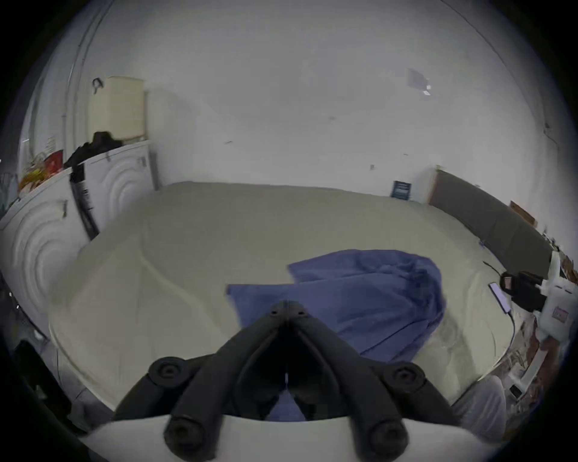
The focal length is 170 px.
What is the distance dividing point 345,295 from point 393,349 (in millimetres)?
155

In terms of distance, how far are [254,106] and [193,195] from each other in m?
0.653

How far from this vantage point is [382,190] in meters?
1.140

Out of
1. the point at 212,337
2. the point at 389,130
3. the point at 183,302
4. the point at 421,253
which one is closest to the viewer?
the point at 212,337

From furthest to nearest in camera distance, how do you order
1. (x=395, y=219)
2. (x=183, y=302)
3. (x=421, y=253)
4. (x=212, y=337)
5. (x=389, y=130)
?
(x=389, y=130), (x=395, y=219), (x=421, y=253), (x=183, y=302), (x=212, y=337)

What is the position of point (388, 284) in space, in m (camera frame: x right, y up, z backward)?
(0.238, -0.127, -0.354)

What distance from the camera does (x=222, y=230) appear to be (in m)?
0.538

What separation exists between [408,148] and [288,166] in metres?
0.907

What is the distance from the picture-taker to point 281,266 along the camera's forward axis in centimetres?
42.0

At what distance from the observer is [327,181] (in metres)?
1.114

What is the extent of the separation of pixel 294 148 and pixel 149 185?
3.387ft

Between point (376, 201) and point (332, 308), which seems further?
point (376, 201)

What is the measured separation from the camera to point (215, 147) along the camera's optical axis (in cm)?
97.6

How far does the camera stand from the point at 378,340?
0.252 m

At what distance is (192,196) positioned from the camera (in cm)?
79.1

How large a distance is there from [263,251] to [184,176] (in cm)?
103.2

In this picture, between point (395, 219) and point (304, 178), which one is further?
point (304, 178)

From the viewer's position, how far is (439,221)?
771mm

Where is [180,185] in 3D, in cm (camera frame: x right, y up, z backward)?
(-72.1, 30.7, -95.6)

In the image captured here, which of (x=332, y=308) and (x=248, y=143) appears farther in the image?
(x=248, y=143)

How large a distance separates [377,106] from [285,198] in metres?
0.898

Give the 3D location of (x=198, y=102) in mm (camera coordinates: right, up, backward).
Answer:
(-597, 853, -802)

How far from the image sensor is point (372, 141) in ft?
3.161
